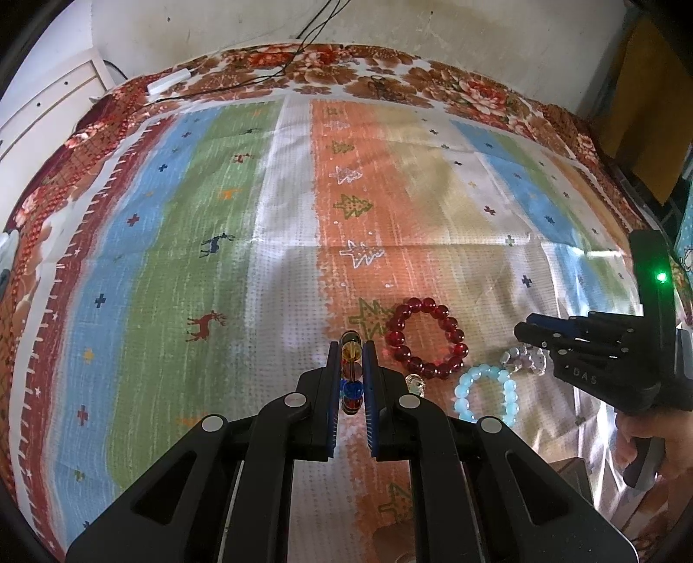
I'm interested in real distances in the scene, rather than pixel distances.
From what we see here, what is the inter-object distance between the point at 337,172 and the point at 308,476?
0.33 meters

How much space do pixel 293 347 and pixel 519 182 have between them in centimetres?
47.6

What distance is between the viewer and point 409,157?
372 mm

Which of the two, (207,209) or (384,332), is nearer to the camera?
(384,332)

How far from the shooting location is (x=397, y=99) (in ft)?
1.77

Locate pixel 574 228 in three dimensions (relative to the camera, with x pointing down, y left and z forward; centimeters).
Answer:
(-10.7, -41.4, 35.4)

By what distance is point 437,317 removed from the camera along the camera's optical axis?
0.23 meters

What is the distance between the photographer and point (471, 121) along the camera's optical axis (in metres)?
0.55

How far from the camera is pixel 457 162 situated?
390 mm

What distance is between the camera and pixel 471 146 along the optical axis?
0.45m

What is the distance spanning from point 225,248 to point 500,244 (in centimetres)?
31.3

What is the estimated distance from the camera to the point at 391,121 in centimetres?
44.0

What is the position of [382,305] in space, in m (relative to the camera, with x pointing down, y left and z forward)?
(0.017, -0.027, 0.230)

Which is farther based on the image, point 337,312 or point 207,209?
point 207,209

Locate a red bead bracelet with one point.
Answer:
(427,338)

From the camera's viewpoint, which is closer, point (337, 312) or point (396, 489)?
point (396, 489)

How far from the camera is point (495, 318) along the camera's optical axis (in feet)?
0.78

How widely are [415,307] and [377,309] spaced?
0.03 meters

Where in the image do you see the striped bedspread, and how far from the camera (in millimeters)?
(282, 225), 263 millimeters
